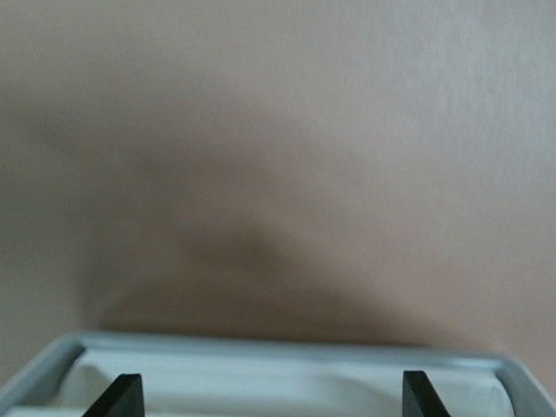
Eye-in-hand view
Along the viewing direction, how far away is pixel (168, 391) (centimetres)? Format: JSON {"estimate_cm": 26.6}
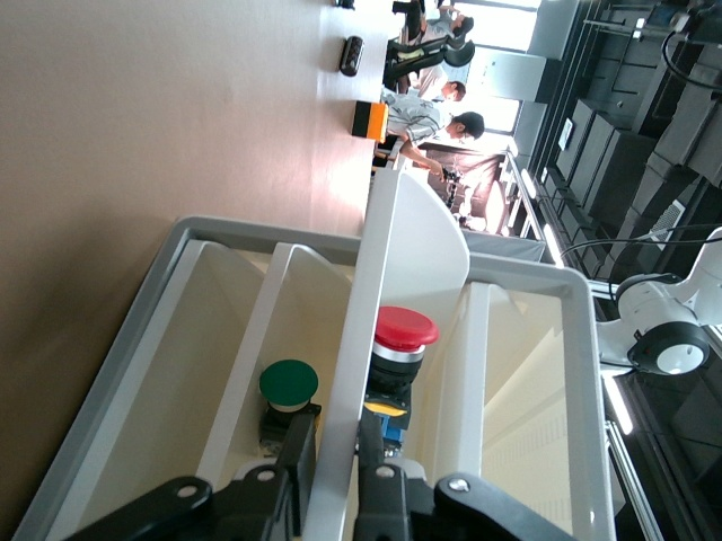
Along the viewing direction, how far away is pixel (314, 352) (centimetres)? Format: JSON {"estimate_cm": 36.2}
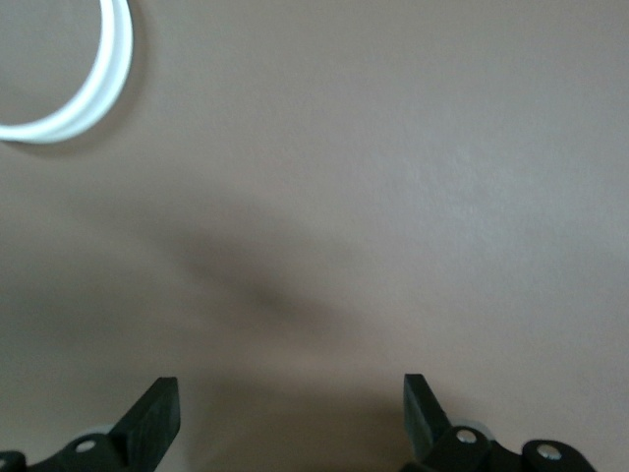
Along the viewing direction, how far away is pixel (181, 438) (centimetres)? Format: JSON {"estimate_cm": 31.2}
